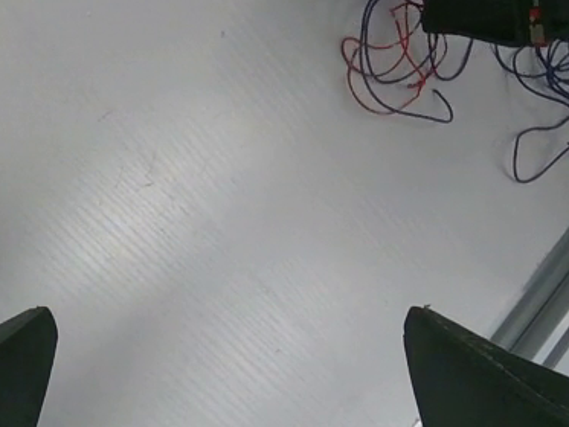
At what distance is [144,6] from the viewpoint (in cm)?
32.7

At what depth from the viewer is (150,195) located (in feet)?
1.049

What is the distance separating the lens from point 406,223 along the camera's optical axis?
38.7cm

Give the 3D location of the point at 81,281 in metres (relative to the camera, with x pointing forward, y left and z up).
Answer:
(0.301, 0.105, -0.035)

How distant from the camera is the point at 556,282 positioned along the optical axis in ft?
1.434

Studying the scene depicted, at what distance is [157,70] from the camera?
12.88 inches

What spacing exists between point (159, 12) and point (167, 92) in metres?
0.044

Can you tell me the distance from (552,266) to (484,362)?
14.33 inches

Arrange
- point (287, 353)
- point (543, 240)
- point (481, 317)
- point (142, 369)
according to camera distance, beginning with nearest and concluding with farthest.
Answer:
point (142, 369) < point (287, 353) < point (481, 317) < point (543, 240)

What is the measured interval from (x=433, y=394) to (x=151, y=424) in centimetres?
21.9

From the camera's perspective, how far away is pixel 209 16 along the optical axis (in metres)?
0.343

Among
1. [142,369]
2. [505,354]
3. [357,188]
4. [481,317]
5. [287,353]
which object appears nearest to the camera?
[505,354]

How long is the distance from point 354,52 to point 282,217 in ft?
0.373

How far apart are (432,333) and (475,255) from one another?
291 mm

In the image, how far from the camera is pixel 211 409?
32.4 centimetres

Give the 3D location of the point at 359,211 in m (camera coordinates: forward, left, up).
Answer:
(0.373, -0.045, 0.001)

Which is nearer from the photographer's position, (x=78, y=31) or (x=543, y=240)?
(x=78, y=31)

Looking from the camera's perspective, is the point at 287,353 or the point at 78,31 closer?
the point at 78,31

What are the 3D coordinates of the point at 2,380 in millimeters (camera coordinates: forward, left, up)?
(110, 55, -32)

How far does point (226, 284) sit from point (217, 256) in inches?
0.64

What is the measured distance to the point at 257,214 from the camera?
34.5 centimetres

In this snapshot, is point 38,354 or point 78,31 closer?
point 38,354

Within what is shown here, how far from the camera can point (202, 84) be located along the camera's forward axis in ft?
1.106
